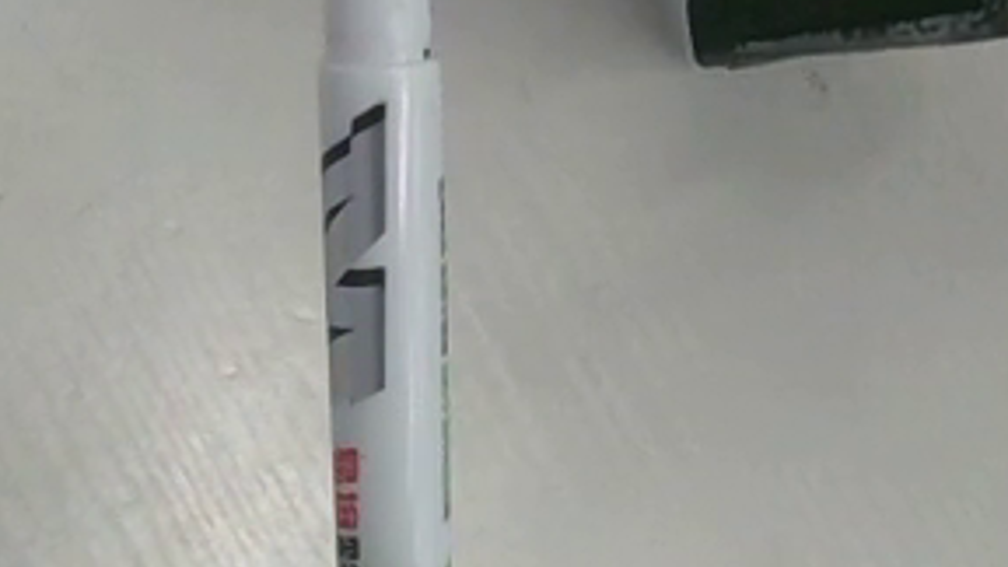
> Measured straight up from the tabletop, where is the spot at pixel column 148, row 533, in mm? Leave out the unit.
0
